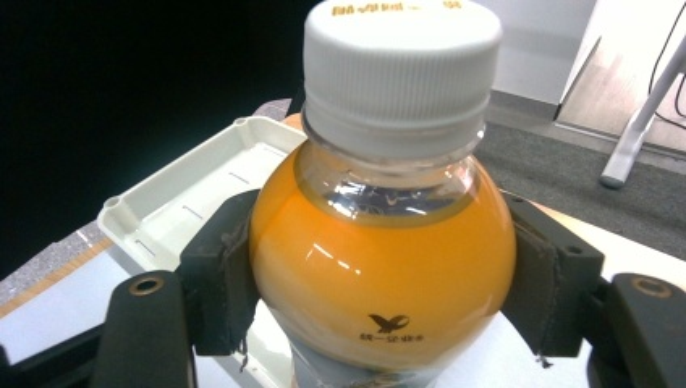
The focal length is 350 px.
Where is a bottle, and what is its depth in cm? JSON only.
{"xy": [382, 231], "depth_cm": 6.7}
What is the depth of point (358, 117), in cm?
5.8
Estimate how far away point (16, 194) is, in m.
0.933
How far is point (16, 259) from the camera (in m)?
1.050
